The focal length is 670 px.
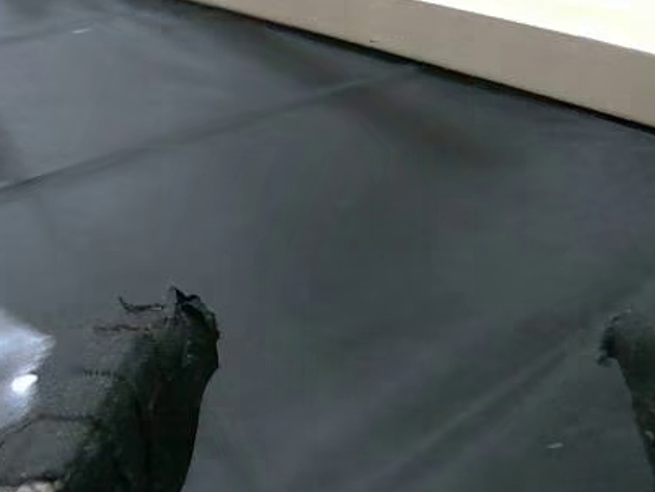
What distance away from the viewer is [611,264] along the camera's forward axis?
214 mm

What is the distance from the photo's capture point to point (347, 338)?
19.5 cm

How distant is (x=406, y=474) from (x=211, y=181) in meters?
0.156

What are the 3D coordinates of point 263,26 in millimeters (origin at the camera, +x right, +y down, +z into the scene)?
(-41, -141, 429)

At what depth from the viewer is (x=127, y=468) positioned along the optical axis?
3.02 inches

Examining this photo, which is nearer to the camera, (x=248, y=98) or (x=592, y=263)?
(x=592, y=263)

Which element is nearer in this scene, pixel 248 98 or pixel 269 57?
pixel 248 98

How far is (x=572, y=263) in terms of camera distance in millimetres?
216

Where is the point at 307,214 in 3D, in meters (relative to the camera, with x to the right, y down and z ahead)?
(-0.007, -0.012, 0.250)

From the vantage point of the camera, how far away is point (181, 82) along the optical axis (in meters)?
0.361

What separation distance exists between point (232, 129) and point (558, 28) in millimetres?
164

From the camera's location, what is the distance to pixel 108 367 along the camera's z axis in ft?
0.264

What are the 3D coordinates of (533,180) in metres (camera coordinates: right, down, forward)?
(0.083, -0.026, 0.261)

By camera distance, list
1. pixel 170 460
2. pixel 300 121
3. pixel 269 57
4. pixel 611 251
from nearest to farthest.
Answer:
pixel 170 460 < pixel 611 251 < pixel 300 121 < pixel 269 57

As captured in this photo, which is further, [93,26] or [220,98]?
[93,26]

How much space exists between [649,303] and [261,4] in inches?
13.03

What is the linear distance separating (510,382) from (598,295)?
4.8 cm

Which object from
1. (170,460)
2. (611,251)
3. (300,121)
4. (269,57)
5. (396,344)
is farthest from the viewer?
(269,57)

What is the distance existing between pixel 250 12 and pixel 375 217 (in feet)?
0.845

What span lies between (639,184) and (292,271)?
142 millimetres

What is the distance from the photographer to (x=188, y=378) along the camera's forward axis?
0.097 metres

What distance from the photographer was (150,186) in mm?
273

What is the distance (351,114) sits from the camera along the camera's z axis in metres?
0.318
